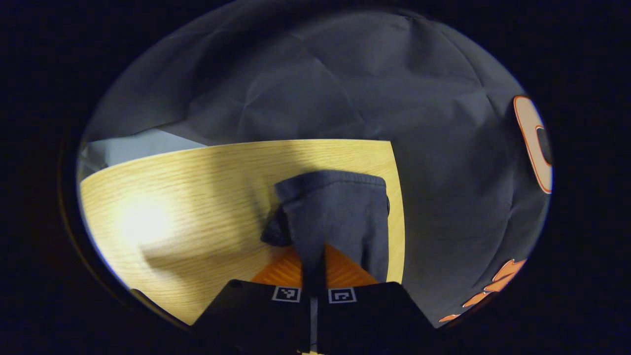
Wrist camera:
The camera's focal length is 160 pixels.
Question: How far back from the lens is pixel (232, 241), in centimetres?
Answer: Looks like 10.2 centimetres.

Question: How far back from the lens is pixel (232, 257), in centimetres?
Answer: Looks like 9.8 centimetres.

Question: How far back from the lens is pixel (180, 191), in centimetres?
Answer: Looks like 8.1 centimetres.

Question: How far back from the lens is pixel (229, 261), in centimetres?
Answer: Looks like 9.6 centimetres.

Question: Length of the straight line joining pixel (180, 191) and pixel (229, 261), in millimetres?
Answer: Somewhere around 71 millimetres.

